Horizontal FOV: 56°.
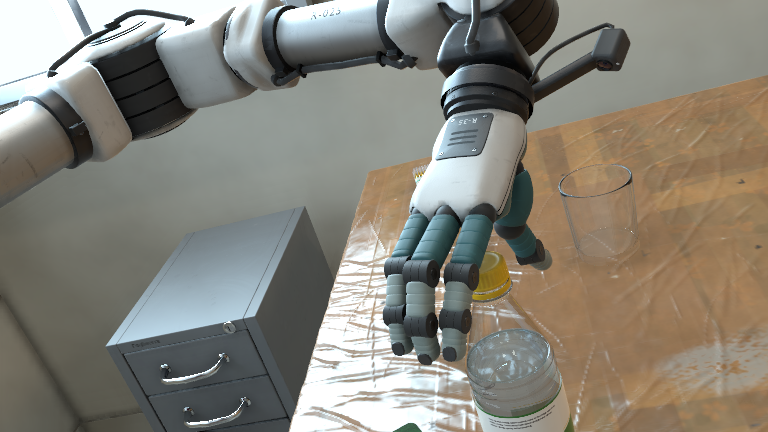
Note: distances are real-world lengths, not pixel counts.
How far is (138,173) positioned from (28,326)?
1.910 feet

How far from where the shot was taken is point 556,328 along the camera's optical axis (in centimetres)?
74.7

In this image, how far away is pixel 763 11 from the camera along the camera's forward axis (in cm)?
134.7

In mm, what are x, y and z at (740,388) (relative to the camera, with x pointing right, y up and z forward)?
(296, -143, 604)

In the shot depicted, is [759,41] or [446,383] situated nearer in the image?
[446,383]

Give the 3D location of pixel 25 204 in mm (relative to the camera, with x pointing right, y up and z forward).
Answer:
(-844, 27, 1713)

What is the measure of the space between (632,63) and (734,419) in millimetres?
977

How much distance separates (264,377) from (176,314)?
0.190 meters

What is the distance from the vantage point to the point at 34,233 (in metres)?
1.748

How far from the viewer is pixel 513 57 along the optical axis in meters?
0.496

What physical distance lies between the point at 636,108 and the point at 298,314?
69.3 centimetres

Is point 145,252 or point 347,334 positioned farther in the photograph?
point 145,252

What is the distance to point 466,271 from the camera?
41.1 centimetres

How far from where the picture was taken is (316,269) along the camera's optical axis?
150.1cm

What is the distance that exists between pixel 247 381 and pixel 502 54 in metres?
0.892

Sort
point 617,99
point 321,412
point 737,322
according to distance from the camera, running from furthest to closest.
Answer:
point 617,99 > point 321,412 > point 737,322

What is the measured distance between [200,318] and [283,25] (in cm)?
70.8

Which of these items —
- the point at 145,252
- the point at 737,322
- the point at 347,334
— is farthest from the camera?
the point at 145,252

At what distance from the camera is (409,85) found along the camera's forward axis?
148.3 centimetres

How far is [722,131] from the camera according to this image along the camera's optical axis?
1.024 m

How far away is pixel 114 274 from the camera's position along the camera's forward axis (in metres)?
1.779

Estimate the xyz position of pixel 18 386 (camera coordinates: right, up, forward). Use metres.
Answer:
(-0.924, -0.431, 1.838)

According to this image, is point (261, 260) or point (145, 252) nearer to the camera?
point (261, 260)
